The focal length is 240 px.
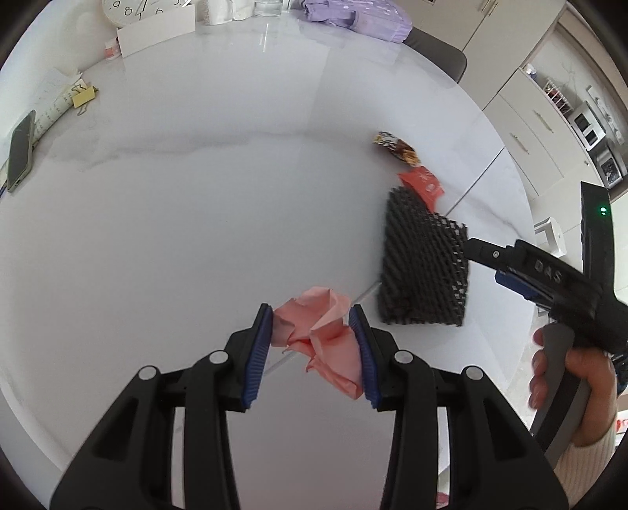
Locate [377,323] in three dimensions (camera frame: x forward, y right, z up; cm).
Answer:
(19.9, 5.9, -5.9)

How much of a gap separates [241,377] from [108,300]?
0.180m

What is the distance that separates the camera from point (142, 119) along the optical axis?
0.738 ft

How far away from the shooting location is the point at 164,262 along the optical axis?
18.0cm

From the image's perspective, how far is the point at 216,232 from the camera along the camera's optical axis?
0.649ft

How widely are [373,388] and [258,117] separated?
0.961 ft

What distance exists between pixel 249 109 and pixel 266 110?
2.2cm

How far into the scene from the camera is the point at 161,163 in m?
0.209

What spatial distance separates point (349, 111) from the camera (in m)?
0.291

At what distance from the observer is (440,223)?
0.224 metres

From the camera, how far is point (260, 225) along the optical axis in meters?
0.209

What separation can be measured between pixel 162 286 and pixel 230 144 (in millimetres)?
161

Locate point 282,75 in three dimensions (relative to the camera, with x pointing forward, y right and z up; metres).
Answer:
(0.298, -0.042, 0.282)

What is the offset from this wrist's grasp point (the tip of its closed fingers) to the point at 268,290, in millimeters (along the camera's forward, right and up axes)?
(61, -33, 7)

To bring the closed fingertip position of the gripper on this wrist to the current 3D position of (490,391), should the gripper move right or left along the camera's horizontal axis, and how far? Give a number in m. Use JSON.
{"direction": "right", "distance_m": 0.058}

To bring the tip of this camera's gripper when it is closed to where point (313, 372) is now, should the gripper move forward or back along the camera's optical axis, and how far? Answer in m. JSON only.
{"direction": "forward", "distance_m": 0.045}

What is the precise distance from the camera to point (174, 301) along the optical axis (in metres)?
0.172

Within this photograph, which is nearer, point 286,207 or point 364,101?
point 286,207

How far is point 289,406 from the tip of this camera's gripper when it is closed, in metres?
0.091

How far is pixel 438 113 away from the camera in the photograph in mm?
357

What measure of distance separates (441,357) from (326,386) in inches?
4.77

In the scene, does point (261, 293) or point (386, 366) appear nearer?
point (386, 366)

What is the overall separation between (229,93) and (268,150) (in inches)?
5.09

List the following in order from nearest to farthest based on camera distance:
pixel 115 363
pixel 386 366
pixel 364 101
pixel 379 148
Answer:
pixel 386 366 < pixel 115 363 < pixel 379 148 < pixel 364 101

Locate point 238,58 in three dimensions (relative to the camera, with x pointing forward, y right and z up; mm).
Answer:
(303, -124, 344)

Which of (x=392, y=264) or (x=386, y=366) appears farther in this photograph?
(x=392, y=264)

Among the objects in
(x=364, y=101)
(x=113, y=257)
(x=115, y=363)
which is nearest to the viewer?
(x=115, y=363)
